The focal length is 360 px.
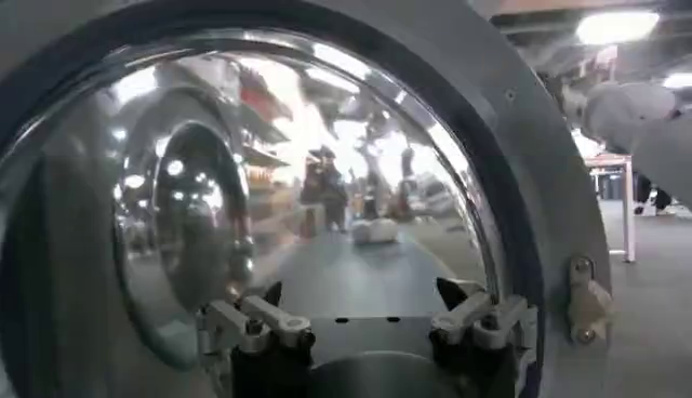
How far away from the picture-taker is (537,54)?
6.591 m

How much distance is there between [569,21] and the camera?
580.0 centimetres

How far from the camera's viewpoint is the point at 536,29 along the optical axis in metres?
6.235
